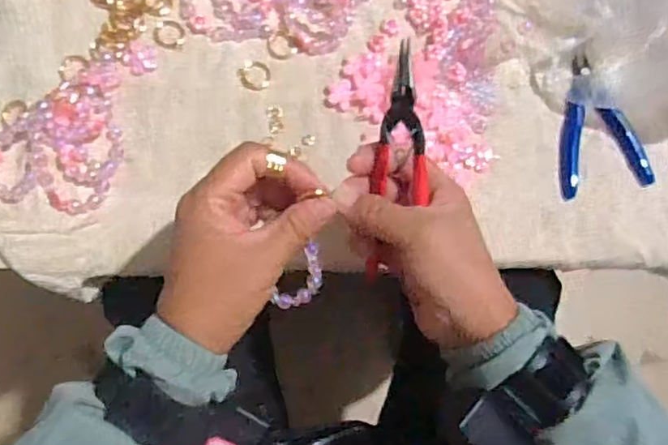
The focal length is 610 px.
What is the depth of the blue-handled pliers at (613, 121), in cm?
50.7
